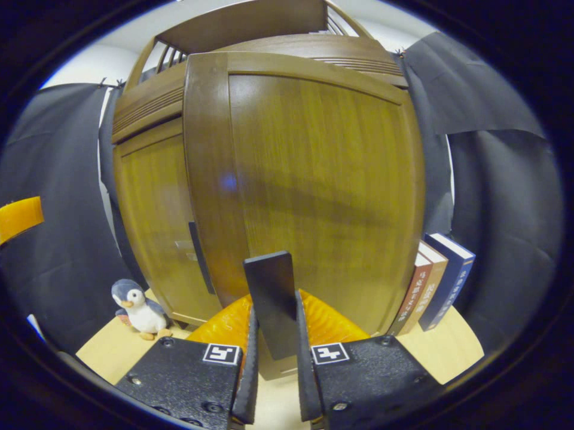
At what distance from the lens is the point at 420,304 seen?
0.328 meters

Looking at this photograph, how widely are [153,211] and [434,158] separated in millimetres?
1196

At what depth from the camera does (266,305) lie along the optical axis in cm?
11.0

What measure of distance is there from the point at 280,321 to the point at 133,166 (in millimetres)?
371

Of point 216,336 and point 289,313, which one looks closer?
point 216,336

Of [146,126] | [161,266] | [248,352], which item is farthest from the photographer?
[161,266]

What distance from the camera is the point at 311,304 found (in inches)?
4.38

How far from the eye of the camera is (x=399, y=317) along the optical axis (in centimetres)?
34.6

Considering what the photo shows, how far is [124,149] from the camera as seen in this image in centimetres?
25.7

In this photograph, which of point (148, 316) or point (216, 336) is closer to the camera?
point (216, 336)

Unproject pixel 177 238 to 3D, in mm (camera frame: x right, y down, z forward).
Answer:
(-192, 46, 296)

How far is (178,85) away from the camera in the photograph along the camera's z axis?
0.214 metres

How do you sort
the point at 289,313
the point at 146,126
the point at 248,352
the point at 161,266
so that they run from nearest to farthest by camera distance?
the point at 248,352 → the point at 289,313 → the point at 146,126 → the point at 161,266

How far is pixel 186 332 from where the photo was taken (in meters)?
0.429

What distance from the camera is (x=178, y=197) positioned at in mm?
269

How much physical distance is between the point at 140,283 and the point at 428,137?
5.890 feet

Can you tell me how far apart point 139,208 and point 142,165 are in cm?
9.6

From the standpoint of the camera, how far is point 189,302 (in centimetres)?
35.9

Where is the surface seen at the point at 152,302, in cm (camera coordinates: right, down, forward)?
(-39.6, 29.4, 41.0)

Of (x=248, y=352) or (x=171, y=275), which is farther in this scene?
(x=171, y=275)

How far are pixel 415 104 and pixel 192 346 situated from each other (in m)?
1.270

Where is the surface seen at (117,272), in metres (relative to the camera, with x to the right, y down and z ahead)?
(-0.927, 0.352, 0.704)

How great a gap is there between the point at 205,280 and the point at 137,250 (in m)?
0.186
